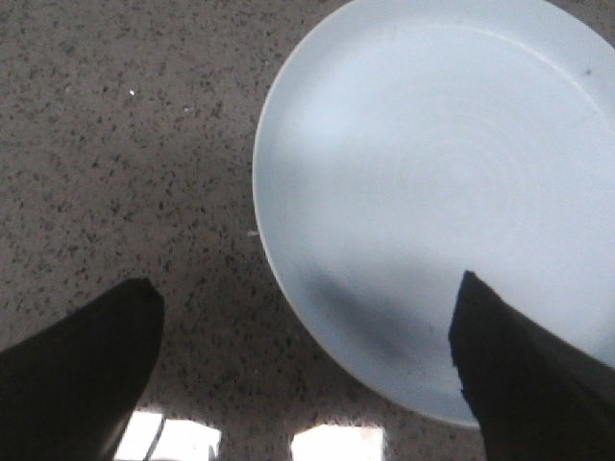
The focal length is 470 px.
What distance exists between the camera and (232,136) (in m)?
0.21

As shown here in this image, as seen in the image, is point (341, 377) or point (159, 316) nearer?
point (159, 316)

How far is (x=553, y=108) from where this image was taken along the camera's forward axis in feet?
0.75

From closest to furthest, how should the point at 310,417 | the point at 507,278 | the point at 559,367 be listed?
the point at 559,367 < the point at 310,417 < the point at 507,278

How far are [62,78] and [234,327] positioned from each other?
132mm

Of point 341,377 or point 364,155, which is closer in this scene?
point 341,377

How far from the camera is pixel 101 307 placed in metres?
0.09

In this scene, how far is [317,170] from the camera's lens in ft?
0.68

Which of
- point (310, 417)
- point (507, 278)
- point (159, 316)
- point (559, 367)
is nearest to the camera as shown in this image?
point (559, 367)

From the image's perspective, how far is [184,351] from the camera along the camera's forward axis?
0.19m

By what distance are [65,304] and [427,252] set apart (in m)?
0.15

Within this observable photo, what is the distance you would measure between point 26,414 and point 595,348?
21.3 centimetres

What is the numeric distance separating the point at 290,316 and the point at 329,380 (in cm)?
2.9

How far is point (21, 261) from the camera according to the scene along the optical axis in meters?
0.19

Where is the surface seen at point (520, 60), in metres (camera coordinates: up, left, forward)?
(0.071, -0.102, 0.228)

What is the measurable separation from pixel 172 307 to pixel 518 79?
0.19 m

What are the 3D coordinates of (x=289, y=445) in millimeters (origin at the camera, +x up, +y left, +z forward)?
(-90, 7, 182)

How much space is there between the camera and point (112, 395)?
0.289ft

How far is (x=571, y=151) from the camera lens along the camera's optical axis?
225 millimetres

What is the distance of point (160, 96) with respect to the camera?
0.21 meters

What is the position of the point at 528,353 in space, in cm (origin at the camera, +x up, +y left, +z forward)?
(-2.5, -3.8, 8.2)

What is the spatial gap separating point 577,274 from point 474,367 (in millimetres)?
139
